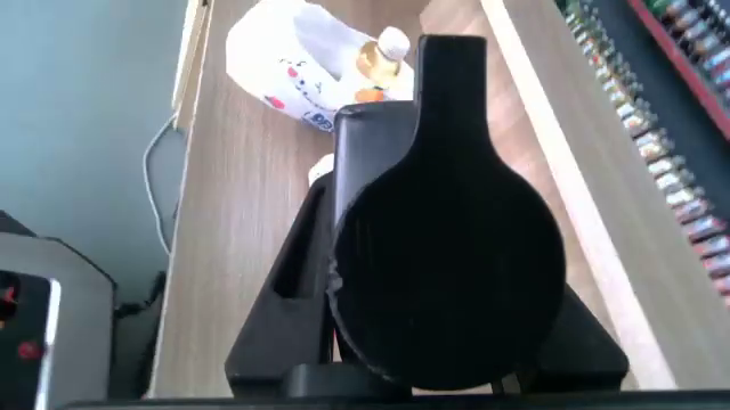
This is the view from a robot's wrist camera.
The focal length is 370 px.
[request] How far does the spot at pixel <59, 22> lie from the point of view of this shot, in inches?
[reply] 47.0
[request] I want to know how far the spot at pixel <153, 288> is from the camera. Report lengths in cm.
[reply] 97.7
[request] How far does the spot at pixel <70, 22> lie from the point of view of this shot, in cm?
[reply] 121.3
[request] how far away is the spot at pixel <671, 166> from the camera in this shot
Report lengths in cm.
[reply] 113.6
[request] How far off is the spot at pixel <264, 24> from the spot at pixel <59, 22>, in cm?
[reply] 117.1
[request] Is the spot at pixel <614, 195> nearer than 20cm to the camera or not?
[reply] no
